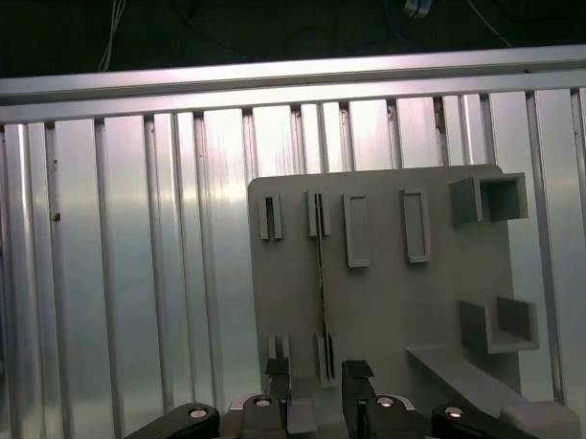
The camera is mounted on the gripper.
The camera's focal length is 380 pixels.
Question: What's the camera depth reading for the ram @ (x=321, y=282) (m)?
Answer: About 0.295 m.

Question: What's the depth to the spot at pixel (x=417, y=193) (m)?
Answer: About 0.293 m.

Question: If I'm looking through this camera, how far away is the spot at pixel (x=271, y=435) (m)?
Answer: About 0.091 m.

Question: Camera distance of the spot at pixel (x=336, y=368) (m)?
Answer: About 0.277 m.

Question: Work out how far the spot at pixel (x=11, y=339) is from the camera's viewpoint. [m]
Answer: About 0.292 m.

